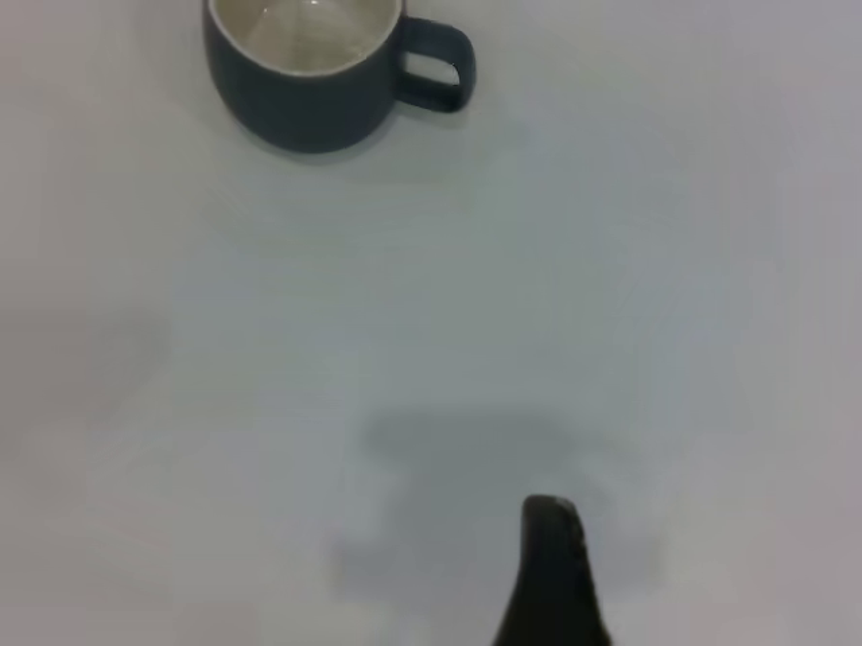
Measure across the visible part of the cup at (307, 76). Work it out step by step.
Actual size ≈ 12.8 cm
Endpoints: (212, 76), (474, 76)
Size in pixels = 474 − 212 = 262 px
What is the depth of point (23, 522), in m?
0.382
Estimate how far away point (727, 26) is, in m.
0.456
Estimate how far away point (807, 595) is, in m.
0.426
